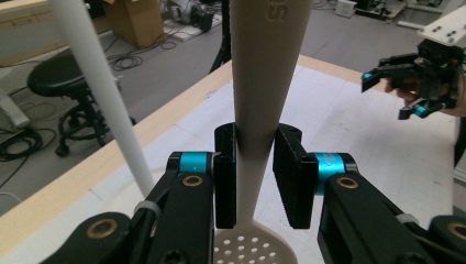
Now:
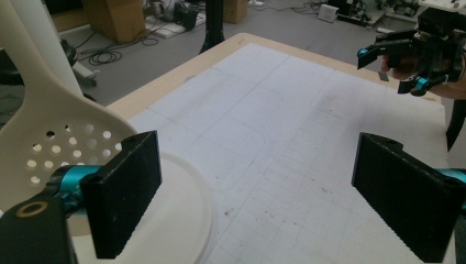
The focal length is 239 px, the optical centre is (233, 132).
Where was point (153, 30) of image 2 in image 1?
[171, 33]
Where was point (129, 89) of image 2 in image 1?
[150, 93]
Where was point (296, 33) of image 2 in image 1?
[312, 31]
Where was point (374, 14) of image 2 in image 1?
[394, 7]
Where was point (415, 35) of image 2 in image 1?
[416, 61]
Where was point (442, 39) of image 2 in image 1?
[441, 66]
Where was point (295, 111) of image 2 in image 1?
[307, 125]
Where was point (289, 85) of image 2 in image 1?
[302, 99]
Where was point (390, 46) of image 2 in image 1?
[393, 70]
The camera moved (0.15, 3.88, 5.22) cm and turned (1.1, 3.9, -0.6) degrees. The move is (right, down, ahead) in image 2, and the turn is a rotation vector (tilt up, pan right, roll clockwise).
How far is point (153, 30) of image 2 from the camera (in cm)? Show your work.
In image 1: (171, 33)
Lens distortion: small
Corrected for the turn = (171, 33) rotated by (-1.1, -3.9, 0.6) degrees = (155, 36)
Parallax in y = 36 - 30 = 6 px, too small to triangulate
Depth ≈ 220.8 cm
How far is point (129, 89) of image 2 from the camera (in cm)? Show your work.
In image 1: (150, 93)
Lens distortion: small
Corrected for the turn = (150, 93) rotated by (-1.1, -3.9, 0.6) degrees = (132, 96)
Parallax in y = 96 - 89 = 7 px, too small to triangulate
Depth ≈ 160.6 cm
